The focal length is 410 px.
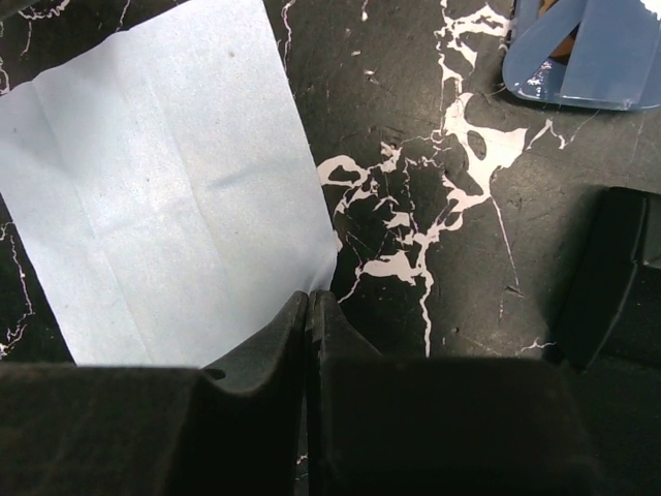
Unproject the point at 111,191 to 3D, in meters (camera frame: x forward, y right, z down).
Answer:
(0.165, -0.090, -0.025)

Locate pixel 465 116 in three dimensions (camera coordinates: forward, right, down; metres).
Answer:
(0.132, 0.044, -0.044)

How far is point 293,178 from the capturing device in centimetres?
14.8

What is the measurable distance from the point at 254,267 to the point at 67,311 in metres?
0.094

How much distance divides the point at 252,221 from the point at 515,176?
0.307ft

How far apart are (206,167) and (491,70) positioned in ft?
0.344

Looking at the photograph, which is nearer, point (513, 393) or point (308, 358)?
point (513, 393)

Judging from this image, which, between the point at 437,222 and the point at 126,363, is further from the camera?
the point at 126,363

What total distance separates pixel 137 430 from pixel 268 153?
0.128 meters

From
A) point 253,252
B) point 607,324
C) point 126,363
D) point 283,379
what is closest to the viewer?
point 283,379

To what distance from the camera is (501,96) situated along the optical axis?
128mm

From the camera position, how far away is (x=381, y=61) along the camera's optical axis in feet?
0.440

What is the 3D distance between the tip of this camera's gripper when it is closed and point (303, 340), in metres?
0.052

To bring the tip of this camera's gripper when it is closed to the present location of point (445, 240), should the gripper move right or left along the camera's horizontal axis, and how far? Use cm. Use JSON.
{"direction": "right", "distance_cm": 4.8}

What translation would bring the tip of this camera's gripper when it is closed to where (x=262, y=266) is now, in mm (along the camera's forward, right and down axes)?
(7, -18, -11)

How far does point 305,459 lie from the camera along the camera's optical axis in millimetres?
80

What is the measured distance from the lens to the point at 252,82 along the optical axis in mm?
145

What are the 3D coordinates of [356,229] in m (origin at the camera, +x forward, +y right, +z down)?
(0.146, 0.009, -0.008)

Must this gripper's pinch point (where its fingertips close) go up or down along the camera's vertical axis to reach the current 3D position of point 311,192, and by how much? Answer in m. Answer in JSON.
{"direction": "up", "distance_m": 0.038}

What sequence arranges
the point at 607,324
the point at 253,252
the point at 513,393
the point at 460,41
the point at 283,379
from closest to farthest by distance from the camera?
the point at 513,393
the point at 283,379
the point at 607,324
the point at 460,41
the point at 253,252

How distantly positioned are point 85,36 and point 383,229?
13.7 cm

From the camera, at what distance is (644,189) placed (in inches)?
4.89

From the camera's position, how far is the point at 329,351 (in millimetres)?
87

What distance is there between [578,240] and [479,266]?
3.2 cm

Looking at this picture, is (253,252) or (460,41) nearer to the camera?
(460,41)

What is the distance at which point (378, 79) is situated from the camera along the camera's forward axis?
13.5 centimetres

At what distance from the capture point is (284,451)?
61mm
